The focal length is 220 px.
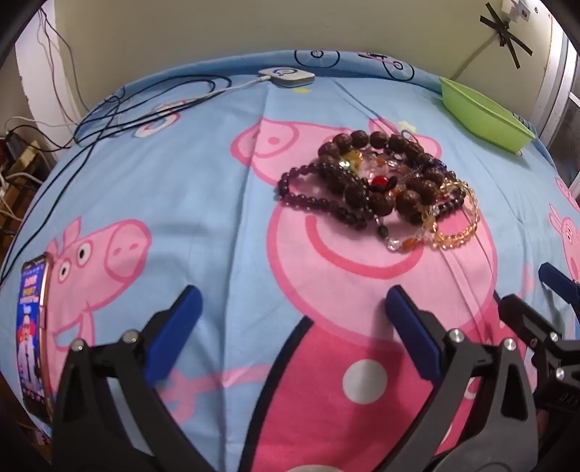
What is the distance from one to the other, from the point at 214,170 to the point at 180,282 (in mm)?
98

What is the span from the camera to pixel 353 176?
0.15 meters

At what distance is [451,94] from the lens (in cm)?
26.0

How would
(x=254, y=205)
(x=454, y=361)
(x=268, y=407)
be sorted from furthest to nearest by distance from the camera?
1. (x=254, y=205)
2. (x=268, y=407)
3. (x=454, y=361)

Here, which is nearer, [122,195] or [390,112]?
[122,195]

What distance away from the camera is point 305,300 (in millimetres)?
116

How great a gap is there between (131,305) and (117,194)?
118 millimetres

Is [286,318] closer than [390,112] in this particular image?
Yes

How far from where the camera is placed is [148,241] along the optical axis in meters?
0.13

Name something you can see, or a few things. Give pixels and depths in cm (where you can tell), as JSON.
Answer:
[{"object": "green plastic tub", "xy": [484, 114]}, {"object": "phone", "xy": [33, 334]}, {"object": "blue cartoon-pig bedsheet", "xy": [203, 203], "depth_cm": 15.3}]

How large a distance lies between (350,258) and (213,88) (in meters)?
0.33

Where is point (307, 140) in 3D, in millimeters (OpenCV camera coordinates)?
(14, -84, 197)

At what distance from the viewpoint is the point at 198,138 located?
8.08 inches

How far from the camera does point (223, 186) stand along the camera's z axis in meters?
0.16

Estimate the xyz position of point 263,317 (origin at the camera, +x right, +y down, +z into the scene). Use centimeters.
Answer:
(-1.5, 4.5, 11.0)

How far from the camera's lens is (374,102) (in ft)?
0.85

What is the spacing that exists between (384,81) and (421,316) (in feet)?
1.30

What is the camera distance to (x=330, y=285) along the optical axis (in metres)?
0.12
